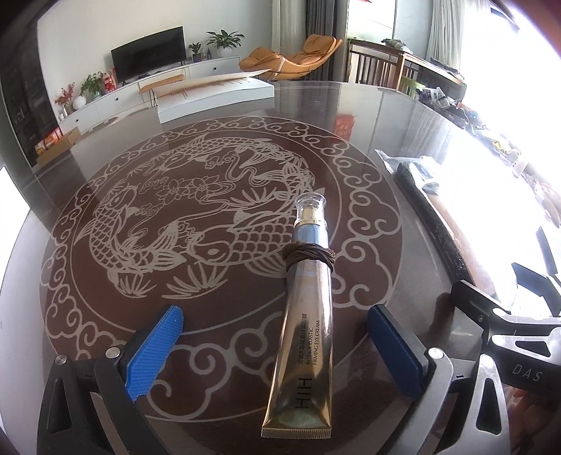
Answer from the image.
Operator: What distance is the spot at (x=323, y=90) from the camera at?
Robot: 17.1 in
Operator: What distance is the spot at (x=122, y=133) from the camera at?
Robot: 12.4 in
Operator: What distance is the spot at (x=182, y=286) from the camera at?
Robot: 5.2 in
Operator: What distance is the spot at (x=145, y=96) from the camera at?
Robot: 73.2 in
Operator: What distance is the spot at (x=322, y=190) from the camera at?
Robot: 7.6 in
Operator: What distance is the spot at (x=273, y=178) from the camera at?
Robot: 8.0 in
